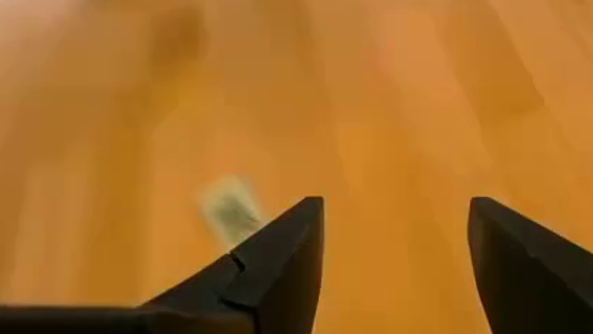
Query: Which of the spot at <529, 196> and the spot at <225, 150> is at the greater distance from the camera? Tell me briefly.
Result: The spot at <225, 150> is further.
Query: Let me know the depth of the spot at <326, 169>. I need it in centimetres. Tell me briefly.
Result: Depth: 31.7 centimetres.
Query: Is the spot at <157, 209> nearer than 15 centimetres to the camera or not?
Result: No
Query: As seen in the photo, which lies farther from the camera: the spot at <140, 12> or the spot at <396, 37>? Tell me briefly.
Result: My answer is the spot at <140, 12>.
